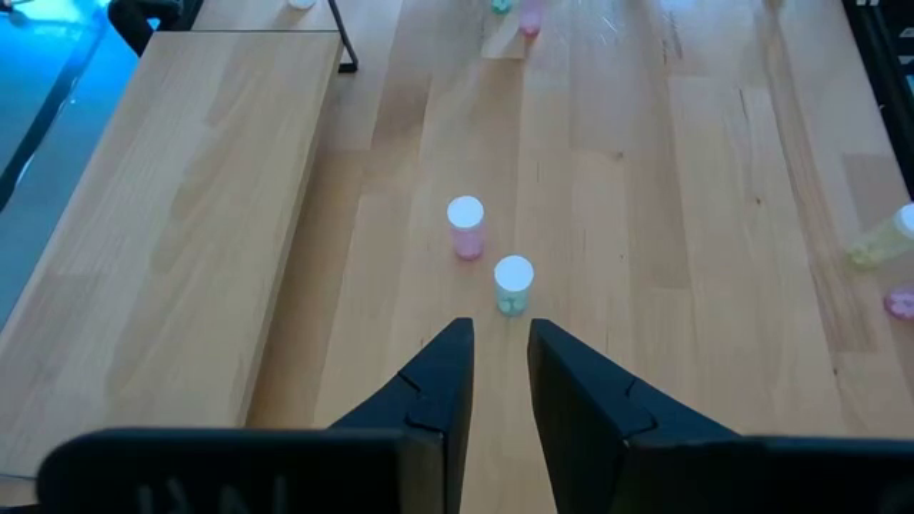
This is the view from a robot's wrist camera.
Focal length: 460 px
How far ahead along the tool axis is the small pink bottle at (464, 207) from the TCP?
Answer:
Roughly 23.5 cm.
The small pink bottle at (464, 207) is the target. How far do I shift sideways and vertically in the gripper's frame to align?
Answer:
0.8 cm to the left, 2.3 cm down.
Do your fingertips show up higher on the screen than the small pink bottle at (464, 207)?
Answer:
No.
